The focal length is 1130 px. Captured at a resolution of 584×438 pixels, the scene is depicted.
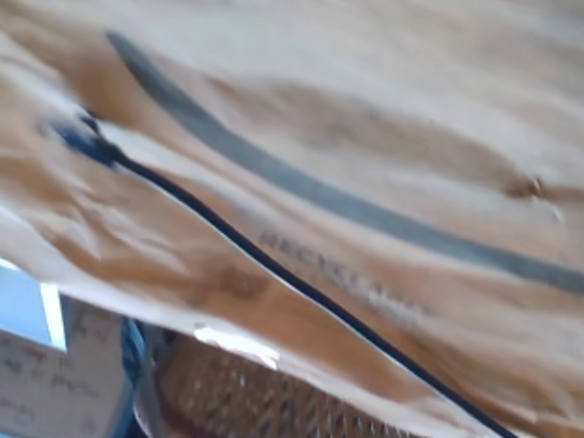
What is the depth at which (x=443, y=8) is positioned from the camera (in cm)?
30.8

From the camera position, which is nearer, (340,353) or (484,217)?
(484,217)

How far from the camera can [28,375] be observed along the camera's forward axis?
254.8 centimetres

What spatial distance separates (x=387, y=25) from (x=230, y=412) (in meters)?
1.327

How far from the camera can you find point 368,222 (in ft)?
1.493

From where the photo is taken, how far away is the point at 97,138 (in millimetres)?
455

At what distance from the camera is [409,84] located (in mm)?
352

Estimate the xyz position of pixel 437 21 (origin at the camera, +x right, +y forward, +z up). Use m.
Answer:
(0.040, 0.314, 0.055)

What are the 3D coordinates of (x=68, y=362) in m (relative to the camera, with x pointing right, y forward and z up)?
(-0.504, 2.568, -0.323)

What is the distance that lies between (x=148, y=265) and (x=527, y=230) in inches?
7.68

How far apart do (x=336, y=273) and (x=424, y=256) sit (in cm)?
5.5

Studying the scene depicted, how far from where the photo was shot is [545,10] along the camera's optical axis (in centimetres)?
29.4

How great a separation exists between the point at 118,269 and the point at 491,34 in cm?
28.0

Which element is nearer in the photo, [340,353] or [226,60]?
[226,60]

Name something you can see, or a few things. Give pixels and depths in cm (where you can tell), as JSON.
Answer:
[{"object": "dark curved arrow logo", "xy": [327, 194], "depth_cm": 44.2}, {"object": "thin black cable", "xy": [331, 306]}]

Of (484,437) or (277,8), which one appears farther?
(484,437)

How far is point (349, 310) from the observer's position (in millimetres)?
538

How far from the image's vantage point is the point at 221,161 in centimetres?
44.4
